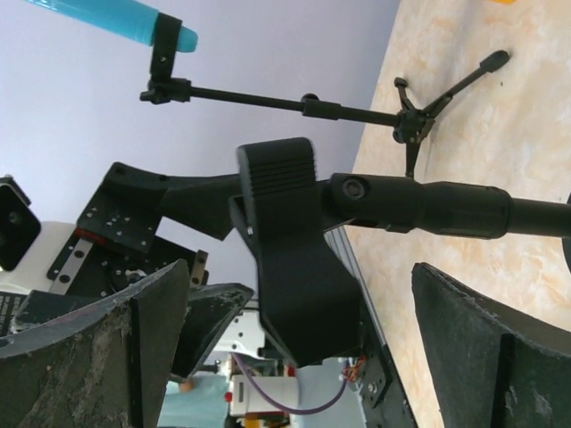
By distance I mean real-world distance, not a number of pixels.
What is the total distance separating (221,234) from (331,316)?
196mm

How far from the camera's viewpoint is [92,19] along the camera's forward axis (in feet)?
1.084

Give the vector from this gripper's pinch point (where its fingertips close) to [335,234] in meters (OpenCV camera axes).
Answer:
(0.096, 0.021, 0.623)

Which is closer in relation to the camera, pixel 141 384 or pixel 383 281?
pixel 141 384

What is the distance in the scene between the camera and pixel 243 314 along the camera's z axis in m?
0.554

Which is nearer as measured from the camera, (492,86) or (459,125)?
(492,86)

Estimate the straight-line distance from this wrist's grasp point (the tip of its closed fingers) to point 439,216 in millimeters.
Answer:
62

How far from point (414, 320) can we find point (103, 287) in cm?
33.8

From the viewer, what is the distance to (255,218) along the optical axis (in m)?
0.141

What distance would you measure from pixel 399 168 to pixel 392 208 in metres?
0.390

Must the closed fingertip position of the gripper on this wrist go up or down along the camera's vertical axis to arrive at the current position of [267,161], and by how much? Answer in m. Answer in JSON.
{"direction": "up", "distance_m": 0.040}

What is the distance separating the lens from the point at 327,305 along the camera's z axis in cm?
13.0

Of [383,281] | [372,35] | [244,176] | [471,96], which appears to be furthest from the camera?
[372,35]

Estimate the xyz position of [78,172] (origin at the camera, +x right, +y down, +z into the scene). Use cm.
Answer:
(-37.1, -7.4, 71.5)

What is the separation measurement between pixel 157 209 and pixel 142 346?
0.683ft

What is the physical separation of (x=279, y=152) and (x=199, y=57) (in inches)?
21.77

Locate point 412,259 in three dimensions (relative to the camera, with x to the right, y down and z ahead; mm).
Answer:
(156, 55, 463)

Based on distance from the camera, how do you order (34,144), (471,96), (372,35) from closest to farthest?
1. (471,96)
2. (372,35)
3. (34,144)

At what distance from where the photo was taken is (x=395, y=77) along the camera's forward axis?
1.806ft

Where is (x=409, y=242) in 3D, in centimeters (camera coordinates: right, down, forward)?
(15.6, 3.6, 47.2)

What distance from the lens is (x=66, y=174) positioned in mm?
715

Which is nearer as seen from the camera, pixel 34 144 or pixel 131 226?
pixel 131 226

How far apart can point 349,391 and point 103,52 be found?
2.150 ft

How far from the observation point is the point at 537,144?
0.283m

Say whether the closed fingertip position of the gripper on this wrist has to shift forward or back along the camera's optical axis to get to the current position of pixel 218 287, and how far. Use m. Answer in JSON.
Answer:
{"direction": "forward", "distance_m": 0.056}

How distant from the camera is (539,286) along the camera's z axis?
27.2 centimetres

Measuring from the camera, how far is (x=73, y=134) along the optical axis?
2.219ft
